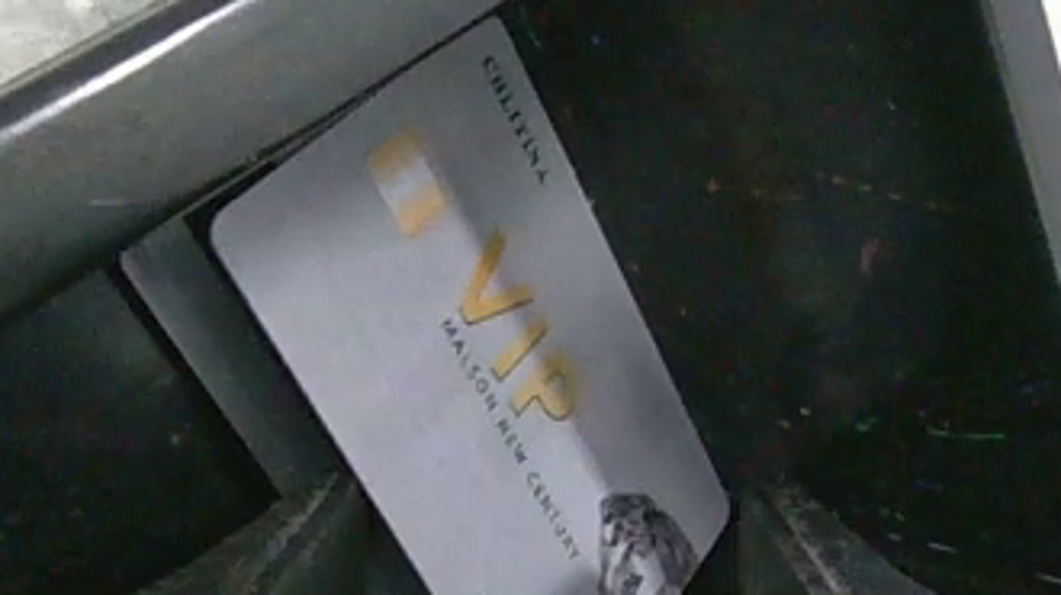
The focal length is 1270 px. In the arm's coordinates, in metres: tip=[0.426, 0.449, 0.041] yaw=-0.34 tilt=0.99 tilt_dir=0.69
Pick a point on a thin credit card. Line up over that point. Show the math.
Thin credit card: at (432, 281)
Where the gripper would land: (483, 463)
Error right in the picture ~ -0.008 m
Error up in the picture ~ 0.024 m
Picture right, in the arm's axes = (cos(yaw), sin(yaw)) = (cos(-0.34), sin(-0.34)) = (0.943, -0.333)
Picture up, in the arm's axes = (-sin(yaw), cos(yaw)) = (0.333, 0.943)
Move = error right * picture right + error up * picture up = -0.008 * (0.943, -0.333) + 0.024 * (0.333, 0.943) = (0.000, 0.025) m
Goal = tip + move = (0.426, 0.449) + (0.000, 0.025) = (0.426, 0.474) m
Length of the move = sqrt(0.000**2 + 0.025**2) = 0.025 m
Lined up to begin with (within 0.02 m)? 0.025 >= 0.02, so no
